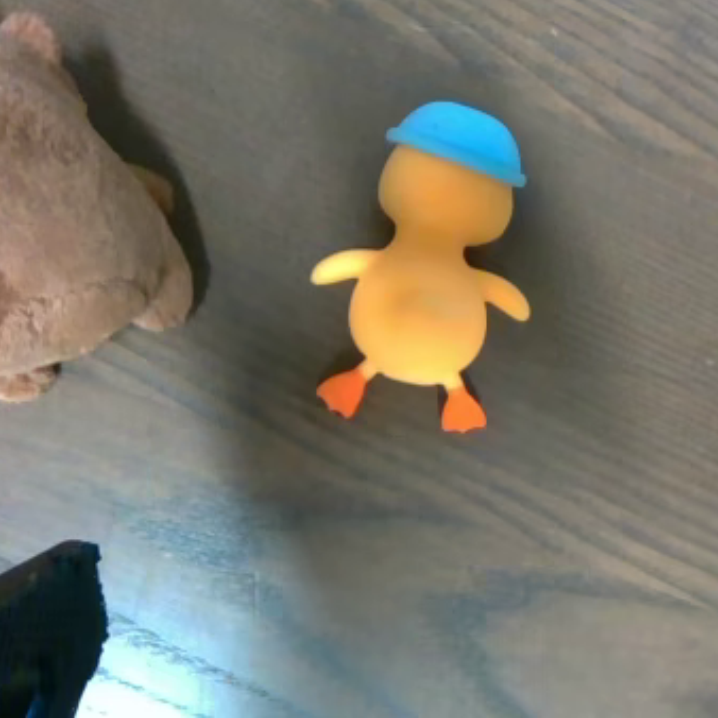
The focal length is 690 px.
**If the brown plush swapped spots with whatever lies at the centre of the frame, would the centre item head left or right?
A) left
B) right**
A

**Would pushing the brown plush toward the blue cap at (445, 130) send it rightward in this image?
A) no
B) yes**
B

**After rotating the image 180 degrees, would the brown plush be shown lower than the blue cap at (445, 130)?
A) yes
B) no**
B

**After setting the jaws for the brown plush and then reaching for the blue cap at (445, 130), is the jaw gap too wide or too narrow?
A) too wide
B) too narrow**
A

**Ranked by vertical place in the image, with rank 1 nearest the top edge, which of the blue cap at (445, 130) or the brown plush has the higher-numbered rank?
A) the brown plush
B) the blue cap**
A

